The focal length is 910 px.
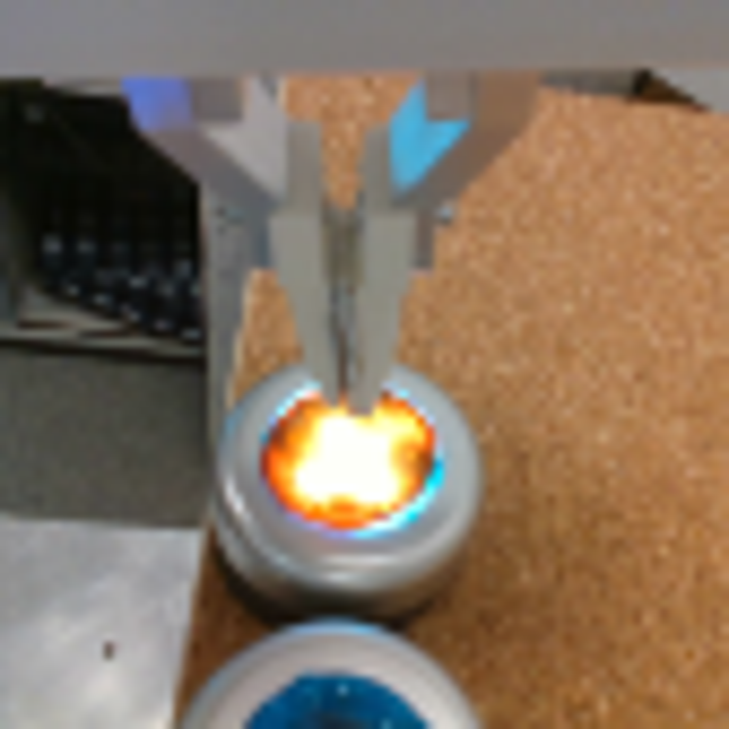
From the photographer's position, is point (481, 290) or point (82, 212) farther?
point (82, 212)

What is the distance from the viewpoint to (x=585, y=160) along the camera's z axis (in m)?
0.36

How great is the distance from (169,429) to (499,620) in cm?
152.0

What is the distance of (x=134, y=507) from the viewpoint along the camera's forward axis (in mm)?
1605

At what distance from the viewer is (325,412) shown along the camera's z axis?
0.734 ft

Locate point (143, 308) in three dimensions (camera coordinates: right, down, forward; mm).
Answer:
(-419, -105, 1665)

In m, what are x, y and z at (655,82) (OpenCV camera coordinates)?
(0.325, -0.327, 1.062)

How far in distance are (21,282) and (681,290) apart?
5.142 feet

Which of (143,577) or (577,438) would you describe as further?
(143,577)

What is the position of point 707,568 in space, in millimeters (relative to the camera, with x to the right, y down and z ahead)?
(94, 57, 259)

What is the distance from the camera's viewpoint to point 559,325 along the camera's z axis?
1.007ft

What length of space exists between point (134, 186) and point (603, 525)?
1.56 m

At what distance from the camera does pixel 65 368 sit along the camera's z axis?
1761 millimetres

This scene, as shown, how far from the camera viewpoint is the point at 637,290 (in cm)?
32.0

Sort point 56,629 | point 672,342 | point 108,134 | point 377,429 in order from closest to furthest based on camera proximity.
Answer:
point 377,429
point 672,342
point 56,629
point 108,134

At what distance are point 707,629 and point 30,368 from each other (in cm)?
167.8

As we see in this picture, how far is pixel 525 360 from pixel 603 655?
3.79 inches

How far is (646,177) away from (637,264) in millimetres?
48

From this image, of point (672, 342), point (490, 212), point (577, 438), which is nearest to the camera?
point (577, 438)

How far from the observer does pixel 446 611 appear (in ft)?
0.80

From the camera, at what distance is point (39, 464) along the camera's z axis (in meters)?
1.64

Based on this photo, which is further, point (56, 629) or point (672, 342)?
point (56, 629)

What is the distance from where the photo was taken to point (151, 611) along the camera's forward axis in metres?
0.67
